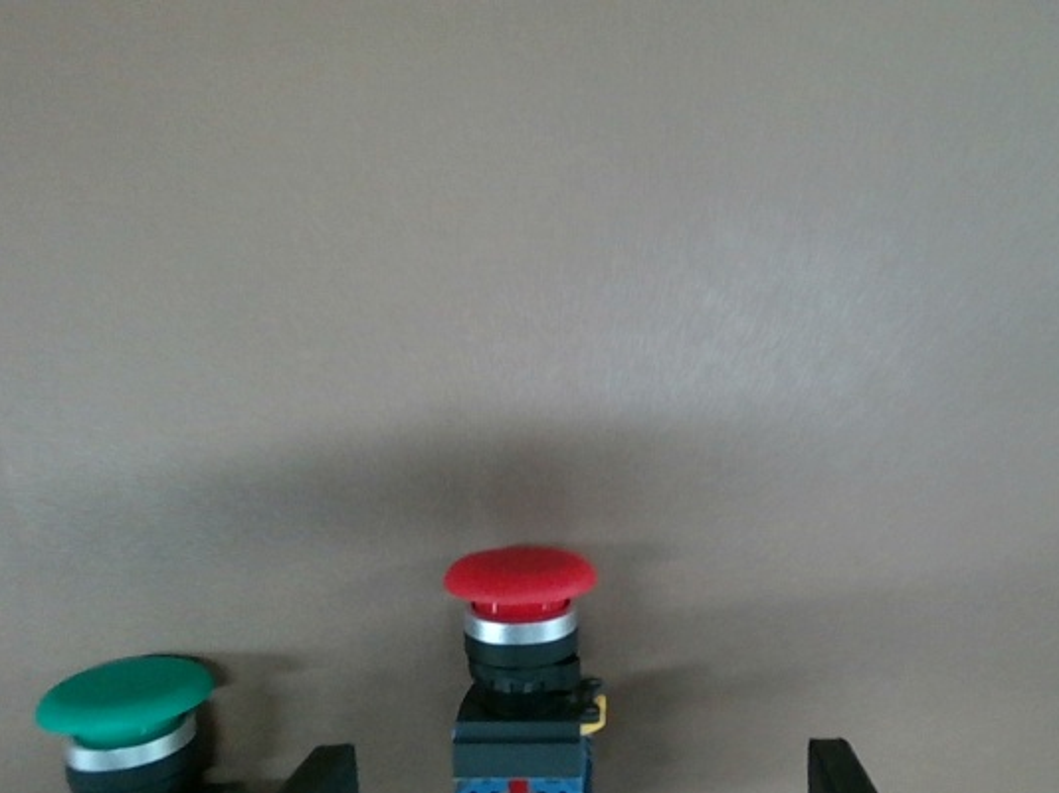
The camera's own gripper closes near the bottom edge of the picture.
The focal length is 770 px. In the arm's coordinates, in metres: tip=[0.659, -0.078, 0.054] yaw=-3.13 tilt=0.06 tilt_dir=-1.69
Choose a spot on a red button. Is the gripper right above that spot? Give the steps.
Red button: pixel (517, 693)
Spot straight below the gripper: (591, 686)
Gap right in the picture ≈ -0.019 m
Gap up in the picture ≈ 0.002 m
Picture right, in the arm's axes = (cos(yaw), sin(yaw)) = (cos(-3.13), sin(-3.13)) = (-1.000, -0.012)
Picture up, in the arm's axes = (-sin(yaw), cos(yaw)) = (0.012, -1.000)
Move = gap right * picture right + gap up * picture up = -0.019 * (-1.000, -0.012) + 0.002 * (0.012, -1.000) = (0.019, -0.002) m
Target = tip + move = (0.659, -0.078) + (0.019, -0.002) = (0.678, -0.080) m
Distance to move = sqrt(0.019^2 + (-0.002)^2) = 0.019 m
Lined up (within 0.02 m)? 0.019 < 0.02, so yes
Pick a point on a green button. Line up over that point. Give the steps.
Green button: pixel (127, 734)
Spot straight below the gripper: (591, 686)
Gap right in the picture ≈ -0.121 m
Gap up in the picture ≈ -0.008 m
Picture right, in the arm's axes = (cos(yaw), sin(yaw)) = (cos(-3.13), sin(-3.13)) = (-1.000, -0.012)
Picture up, in the arm's axes = (-sin(yaw), cos(yaw)) = (0.012, -1.000)
Move = gap right * picture right + gap up * picture up = -0.121 * (-1.000, -0.012) + (-0.008) * (0.012, -1.000) = (0.121, 0.009) m
Target = tip + move = (0.659, -0.078) + (0.121, 0.009) = (0.780, -0.069) m
Distance to move = sqrt(0.121^2 + 0.009^2) = 0.121 m
Lined up before the move (within 0.02 m)? 0.121 >= 0.02, so no
